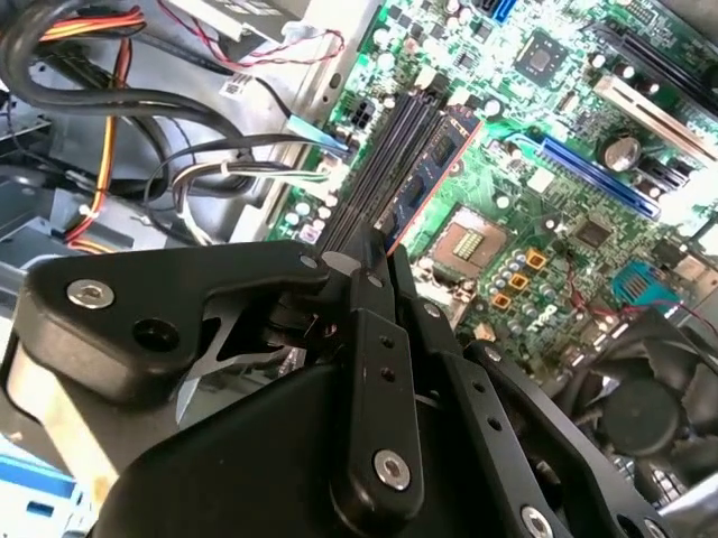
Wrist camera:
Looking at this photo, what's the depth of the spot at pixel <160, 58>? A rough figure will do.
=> I'd say 25 centimetres.
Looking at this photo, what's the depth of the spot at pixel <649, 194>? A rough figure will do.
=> I'd say 27 centimetres.
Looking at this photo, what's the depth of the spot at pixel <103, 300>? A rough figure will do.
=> I'd say 7 centimetres.
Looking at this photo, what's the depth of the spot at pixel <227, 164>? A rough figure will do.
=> I'd say 21 centimetres.
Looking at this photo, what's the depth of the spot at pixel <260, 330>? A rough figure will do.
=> I'd say 11 centimetres.
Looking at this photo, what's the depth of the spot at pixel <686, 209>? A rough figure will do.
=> I'd say 28 centimetres.
